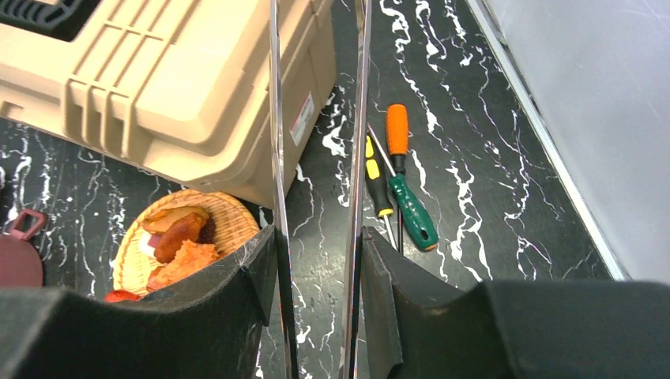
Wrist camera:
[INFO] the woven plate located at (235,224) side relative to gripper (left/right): left
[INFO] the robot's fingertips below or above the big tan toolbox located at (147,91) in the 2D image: below
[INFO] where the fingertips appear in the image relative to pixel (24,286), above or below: above
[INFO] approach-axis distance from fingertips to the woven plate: 5.8 in
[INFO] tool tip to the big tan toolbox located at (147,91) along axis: 4.4 in
